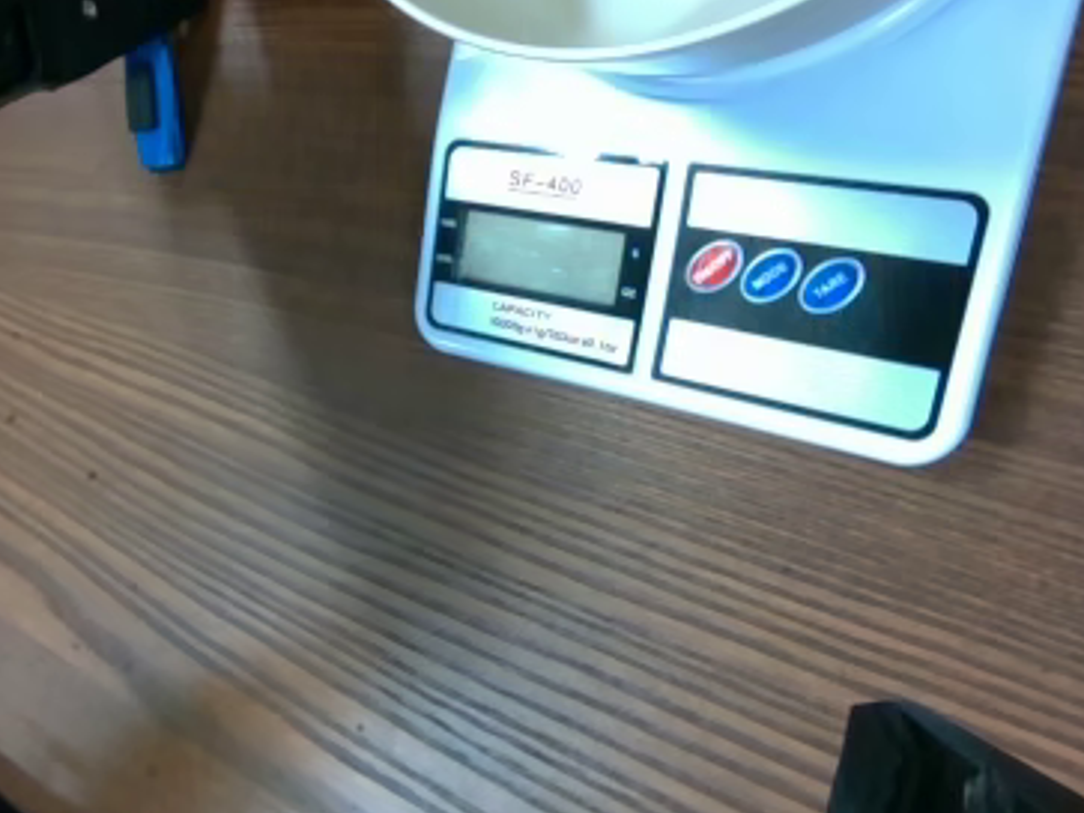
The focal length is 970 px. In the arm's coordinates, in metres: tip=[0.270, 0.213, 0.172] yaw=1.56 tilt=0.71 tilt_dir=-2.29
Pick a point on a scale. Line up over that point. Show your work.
Scale: at (718, 252)
Where the gripper would land: (808, 534)
Offset right in the image ~ -0.018 m
Offset up in the image ~ 0.071 m
Image right, in the arm's axes = (cos(yaw), sin(yaw)) = (cos(1.56), sin(1.56)) = (0.011, 1.000)
Image up, in the arm's axes = (-sin(yaw), cos(yaw)) = (-1.000, 0.011)
Move = offset right * image right + offset up * image up = -0.018 * (0.011, 1.000) + 0.071 * (-1.000, 0.011) = (-0.071, -0.017) m
New position = tip + move = (0.270, 0.213) + (-0.071, -0.017) = (0.199, 0.196) m
Distance to move = sqrt((-0.071)**2 + (-0.017)**2) = 0.073 m
Lined up to begin with (within 0.02 m)? 0.073 >= 0.02, so no
